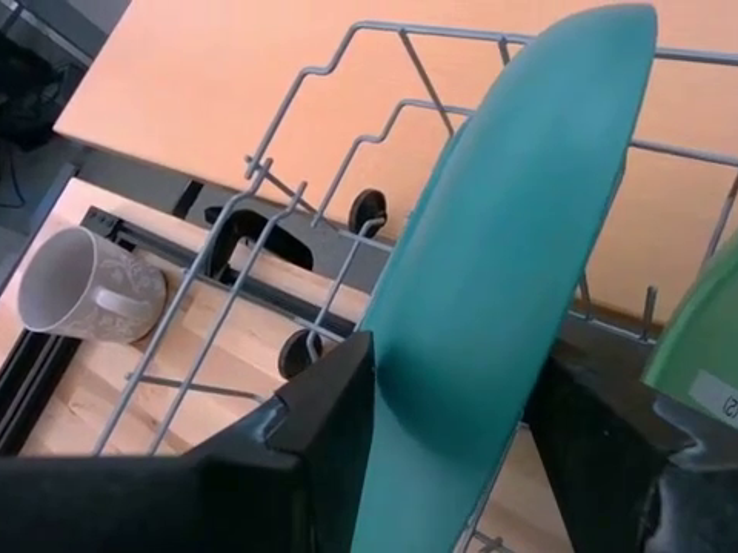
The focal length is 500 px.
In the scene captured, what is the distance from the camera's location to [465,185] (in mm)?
96

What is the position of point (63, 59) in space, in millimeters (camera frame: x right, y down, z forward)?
(-1355, -970, 2286)

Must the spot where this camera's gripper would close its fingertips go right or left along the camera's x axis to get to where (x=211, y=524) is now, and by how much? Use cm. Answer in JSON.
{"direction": "left", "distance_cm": 2.9}

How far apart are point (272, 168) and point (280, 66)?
0.14 metres

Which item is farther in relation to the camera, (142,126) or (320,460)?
(142,126)

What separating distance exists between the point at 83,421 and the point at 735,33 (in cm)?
69.4

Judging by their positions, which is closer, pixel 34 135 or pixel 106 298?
pixel 106 298

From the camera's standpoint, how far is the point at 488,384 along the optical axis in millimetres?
87

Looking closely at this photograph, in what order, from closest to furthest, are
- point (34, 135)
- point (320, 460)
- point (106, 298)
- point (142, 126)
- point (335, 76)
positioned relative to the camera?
point (320, 460) → point (106, 298) → point (335, 76) → point (142, 126) → point (34, 135)

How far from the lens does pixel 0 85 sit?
7.253 ft

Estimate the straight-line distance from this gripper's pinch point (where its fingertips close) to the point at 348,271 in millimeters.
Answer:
327

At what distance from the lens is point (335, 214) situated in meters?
0.48

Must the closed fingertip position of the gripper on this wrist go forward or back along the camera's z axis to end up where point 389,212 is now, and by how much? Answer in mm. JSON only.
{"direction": "forward", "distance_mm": 346}

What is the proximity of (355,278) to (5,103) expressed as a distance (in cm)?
259.0

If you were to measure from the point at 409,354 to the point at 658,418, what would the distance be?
0.04 metres

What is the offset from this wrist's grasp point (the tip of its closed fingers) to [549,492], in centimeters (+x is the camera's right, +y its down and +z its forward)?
(10.2, 12.4, 21.2)

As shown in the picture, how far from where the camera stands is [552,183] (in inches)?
3.29

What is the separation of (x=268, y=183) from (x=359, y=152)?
0.351 ft

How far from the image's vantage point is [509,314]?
0.09 meters

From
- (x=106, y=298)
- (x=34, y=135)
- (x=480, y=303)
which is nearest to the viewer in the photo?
(x=480, y=303)

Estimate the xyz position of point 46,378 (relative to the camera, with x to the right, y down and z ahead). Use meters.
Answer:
(-0.351, 0.112, 0.562)

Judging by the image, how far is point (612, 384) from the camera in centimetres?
7.4

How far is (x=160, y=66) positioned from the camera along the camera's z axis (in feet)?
2.33

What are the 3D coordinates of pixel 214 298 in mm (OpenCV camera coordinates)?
(-155, 22, 512)

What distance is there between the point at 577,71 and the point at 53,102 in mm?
2717

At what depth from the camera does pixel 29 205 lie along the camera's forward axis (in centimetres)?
228.2

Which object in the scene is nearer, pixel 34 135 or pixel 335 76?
pixel 335 76
